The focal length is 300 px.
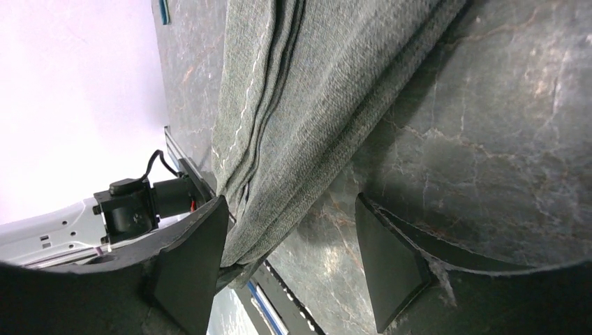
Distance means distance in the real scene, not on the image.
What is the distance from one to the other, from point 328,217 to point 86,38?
0.69 metres

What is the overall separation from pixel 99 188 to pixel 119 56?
1.037 feet

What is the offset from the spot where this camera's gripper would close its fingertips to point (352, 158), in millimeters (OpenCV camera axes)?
(31, -22, 4)

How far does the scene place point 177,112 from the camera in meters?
0.56

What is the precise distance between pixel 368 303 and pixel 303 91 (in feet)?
0.40

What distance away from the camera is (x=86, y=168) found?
0.70 m

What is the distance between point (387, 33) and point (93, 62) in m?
0.73

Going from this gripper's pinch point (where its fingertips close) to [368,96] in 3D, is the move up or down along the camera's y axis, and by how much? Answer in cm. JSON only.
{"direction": "up", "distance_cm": 4.4}

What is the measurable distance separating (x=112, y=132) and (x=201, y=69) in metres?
0.46

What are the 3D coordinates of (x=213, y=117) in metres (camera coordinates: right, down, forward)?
(-0.096, -0.061, 0.359)

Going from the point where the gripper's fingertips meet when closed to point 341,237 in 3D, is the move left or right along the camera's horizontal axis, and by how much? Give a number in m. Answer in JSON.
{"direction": "right", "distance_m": 0.029}

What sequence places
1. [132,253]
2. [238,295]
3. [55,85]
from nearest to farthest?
[132,253] → [238,295] → [55,85]

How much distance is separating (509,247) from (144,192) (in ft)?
1.56

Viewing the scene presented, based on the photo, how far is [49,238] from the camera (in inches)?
15.28

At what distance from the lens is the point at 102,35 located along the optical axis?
62.9 centimetres

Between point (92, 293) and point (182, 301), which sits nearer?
point (92, 293)

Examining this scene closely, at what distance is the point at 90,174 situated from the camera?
71.1 cm

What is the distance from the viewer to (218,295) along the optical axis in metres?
0.55

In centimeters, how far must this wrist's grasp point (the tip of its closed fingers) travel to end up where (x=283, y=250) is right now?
11.4

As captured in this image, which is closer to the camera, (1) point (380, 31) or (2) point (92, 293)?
(2) point (92, 293)

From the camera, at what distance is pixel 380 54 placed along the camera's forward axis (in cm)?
9.9

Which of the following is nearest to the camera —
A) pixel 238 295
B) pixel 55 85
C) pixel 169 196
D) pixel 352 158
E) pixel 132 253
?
pixel 132 253

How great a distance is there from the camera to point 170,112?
2.107 ft

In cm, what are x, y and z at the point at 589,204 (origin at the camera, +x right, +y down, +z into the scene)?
(7.5, 0.9, 7.6)

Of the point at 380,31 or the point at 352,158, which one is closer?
the point at 380,31

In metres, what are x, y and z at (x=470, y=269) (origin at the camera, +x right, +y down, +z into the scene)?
(0.038, 0.022, 0.064)

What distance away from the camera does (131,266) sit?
0.07 m
